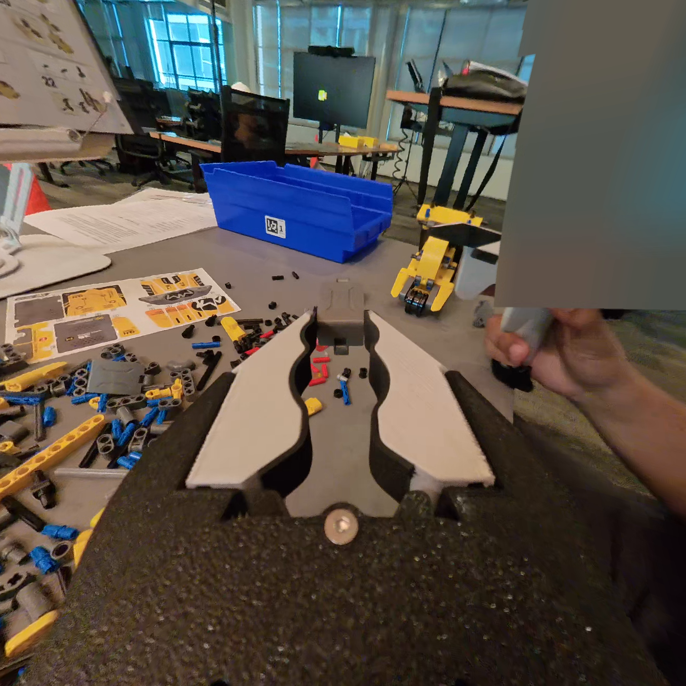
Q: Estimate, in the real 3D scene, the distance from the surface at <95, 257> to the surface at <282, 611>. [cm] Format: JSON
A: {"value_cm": 49.5}
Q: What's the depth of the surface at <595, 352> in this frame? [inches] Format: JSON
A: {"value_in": 8.6}
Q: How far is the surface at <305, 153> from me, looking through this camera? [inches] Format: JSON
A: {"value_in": 102.8}
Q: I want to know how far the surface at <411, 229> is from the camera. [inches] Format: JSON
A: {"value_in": 139.9}
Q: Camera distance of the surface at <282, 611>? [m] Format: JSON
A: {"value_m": 0.042}
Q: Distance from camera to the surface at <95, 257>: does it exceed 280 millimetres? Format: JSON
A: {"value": true}
